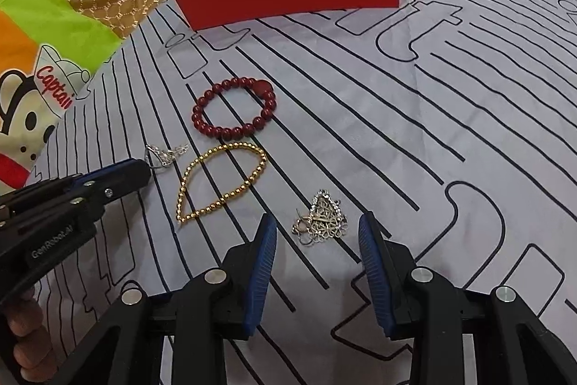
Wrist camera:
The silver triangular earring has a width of 3 cm.
